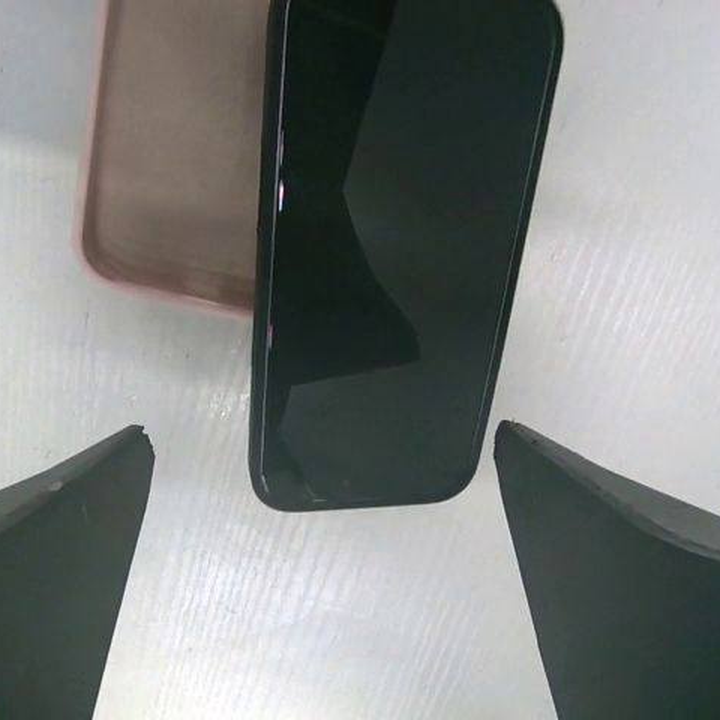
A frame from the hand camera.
* **the phone seen at (408, 105) from gripper fingertips:** 8.7 centimetres
